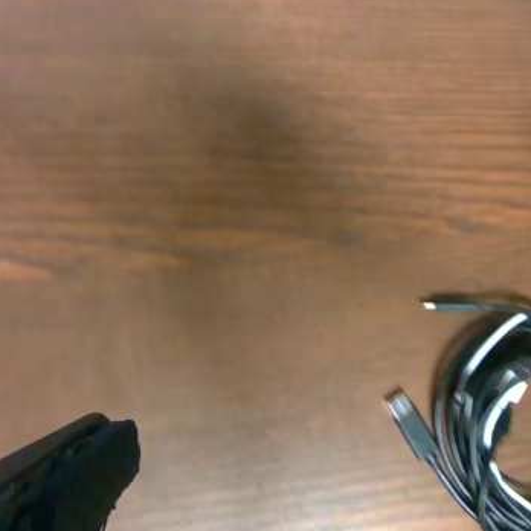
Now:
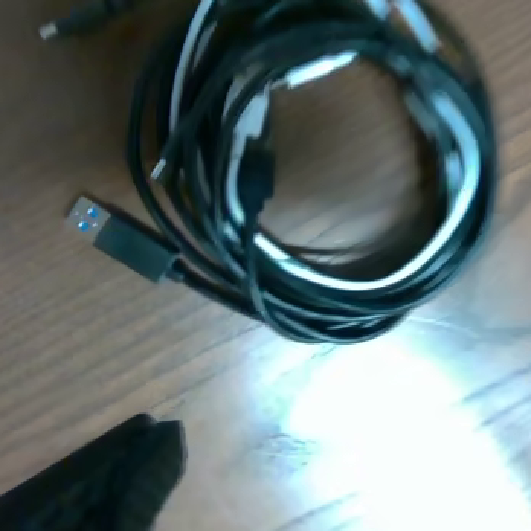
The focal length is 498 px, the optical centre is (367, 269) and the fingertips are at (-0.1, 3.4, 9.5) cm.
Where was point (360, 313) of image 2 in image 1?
out of view
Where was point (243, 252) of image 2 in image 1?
[484, 465]
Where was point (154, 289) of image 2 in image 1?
[414, 462]
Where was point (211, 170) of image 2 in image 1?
[481, 412]
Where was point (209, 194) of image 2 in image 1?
[471, 425]
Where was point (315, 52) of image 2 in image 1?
out of view
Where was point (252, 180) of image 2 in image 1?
[501, 426]
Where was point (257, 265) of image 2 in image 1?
[489, 479]
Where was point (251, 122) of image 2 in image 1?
[513, 394]
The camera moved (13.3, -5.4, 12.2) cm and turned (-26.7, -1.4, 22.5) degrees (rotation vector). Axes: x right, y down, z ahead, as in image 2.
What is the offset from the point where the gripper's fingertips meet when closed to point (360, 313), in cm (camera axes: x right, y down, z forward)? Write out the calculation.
Match in image 1: out of view, so can't triangulate
Estimated depth ≈ 19.4 cm
Right of the camera = (x - centre x) · depth / focal length = (360 - 367) · 19.4 / 498 = -0.3 cm
Down from the camera = (y - centre y) · depth / focal length = (313 - 269) · 19.4 / 498 = 1.7 cm
Offset = (right, down, depth) - fingertips = (-0.3, 1.7, 19.4) - (-0.1, 3.4, 9.5) = (-0.2, -1.7, 9.9) cm
Between the fingers? no
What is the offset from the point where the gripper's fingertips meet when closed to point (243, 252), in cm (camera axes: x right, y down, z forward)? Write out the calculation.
Match in image 1: (484, 465)
Lens distortion: small
Corrected for the turn = (484, 465) rotated by (26.7, 1.4, -22.5) degrees = (510, 171)
Parallax in x = 510 - 243 = 267 px
Pixels from centre = 510 - 367 = 143 px
Depth = (focal length · move right - pixels from centre · move ahead) / parallax = (498 · 13.3 - 143 · 12.2) / 267 = (6623.4 - 1744.6) / 267 = 4878.8 / 267 = 18.3 cm
Right of the camera = (x - centre x) · depth / focal length = (243 - 367) · 18.3 / 498 = -4.6 cm
Down from the camera = (y - centre y) · depth / focal length = (252 - 269) · 18.3 / 498 = -0.6 cm
Offset = (right, down, depth) - fingertips = (-4.6, -0.6, 18.3) - (-0.1, 3.4, 9.5) = (-4.5, -4.0, 8.8) cm
Between the fingers? no
